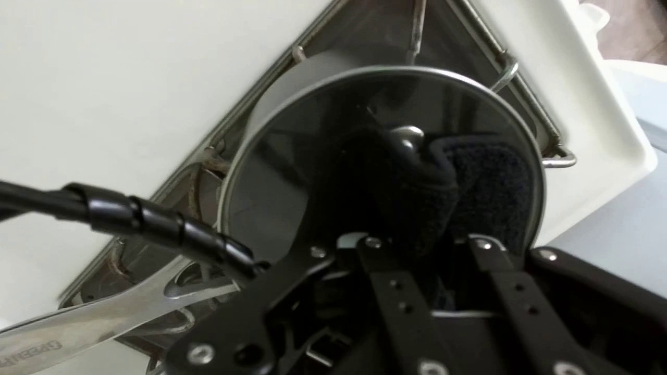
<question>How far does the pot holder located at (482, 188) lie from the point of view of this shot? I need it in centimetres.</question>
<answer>The depth is 16.0 centimeters.</answer>
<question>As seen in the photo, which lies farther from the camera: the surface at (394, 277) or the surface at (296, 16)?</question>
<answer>The surface at (296, 16) is farther.</answer>
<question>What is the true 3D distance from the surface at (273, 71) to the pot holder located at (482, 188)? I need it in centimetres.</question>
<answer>17.6 centimeters</answer>
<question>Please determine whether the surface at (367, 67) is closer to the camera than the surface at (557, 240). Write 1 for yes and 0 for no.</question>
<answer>1</answer>
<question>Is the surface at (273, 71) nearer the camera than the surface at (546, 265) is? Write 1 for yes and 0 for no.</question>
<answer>0</answer>
